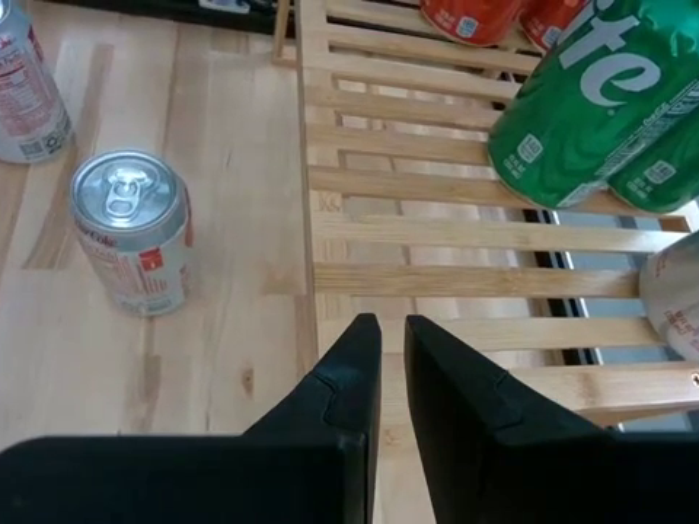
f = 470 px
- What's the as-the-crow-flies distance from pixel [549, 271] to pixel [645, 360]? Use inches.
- roughly 2.6in
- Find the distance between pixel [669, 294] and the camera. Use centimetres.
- roughly 22.8cm
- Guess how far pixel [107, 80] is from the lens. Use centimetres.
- roughly 42.7cm
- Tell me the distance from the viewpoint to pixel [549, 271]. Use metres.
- roughly 0.243m
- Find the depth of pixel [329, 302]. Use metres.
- roughly 0.207m
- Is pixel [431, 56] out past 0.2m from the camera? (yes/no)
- yes
